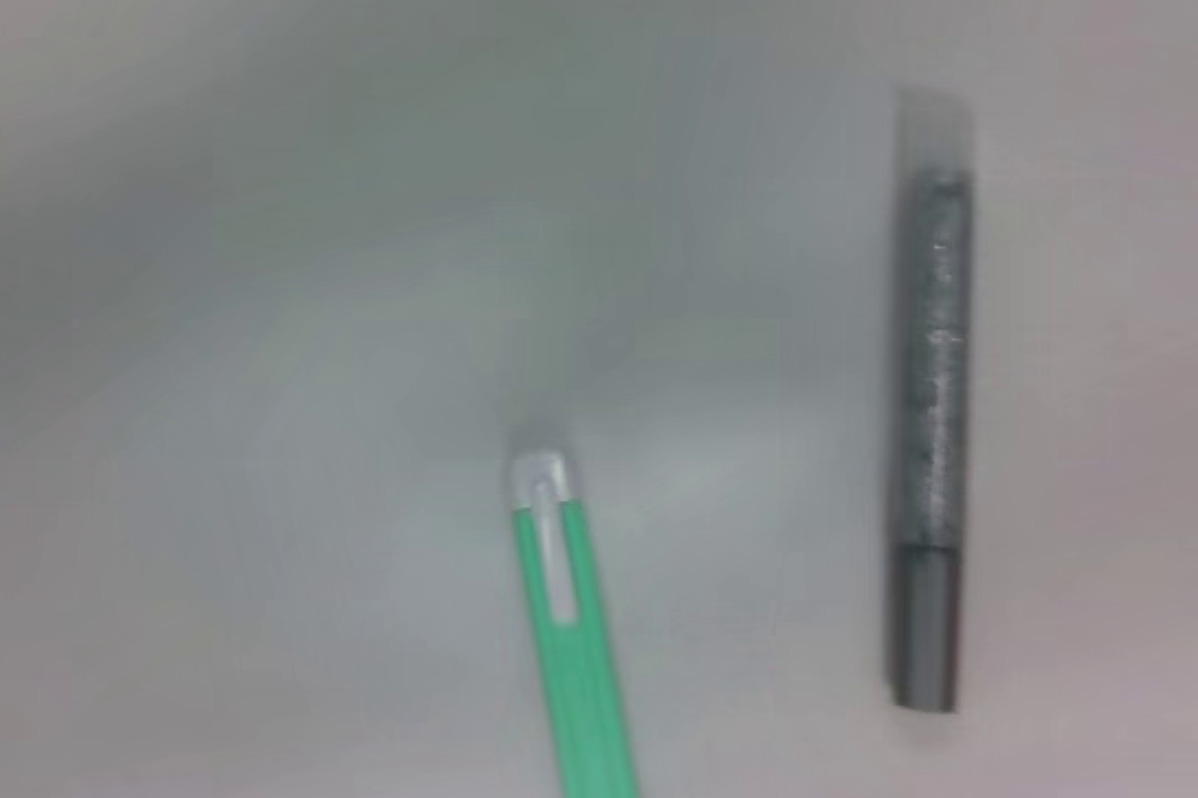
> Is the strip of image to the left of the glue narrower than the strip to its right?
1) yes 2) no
2
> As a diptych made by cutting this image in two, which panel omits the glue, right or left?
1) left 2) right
1
